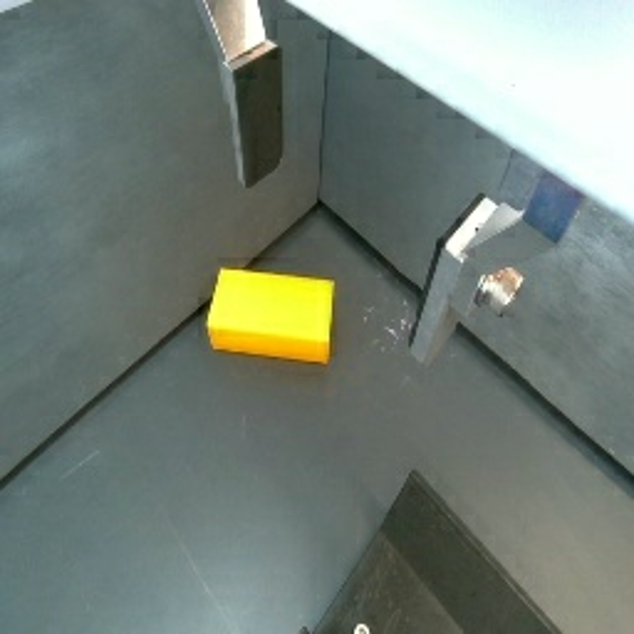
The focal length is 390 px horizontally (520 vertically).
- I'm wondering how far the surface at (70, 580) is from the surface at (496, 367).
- About 339 mm
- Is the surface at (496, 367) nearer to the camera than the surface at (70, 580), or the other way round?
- The surface at (70, 580)
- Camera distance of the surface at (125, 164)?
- About 311 mm
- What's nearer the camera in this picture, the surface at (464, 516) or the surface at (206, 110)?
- The surface at (464, 516)
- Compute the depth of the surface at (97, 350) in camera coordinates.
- About 307 mm
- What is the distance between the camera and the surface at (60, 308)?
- About 293 mm
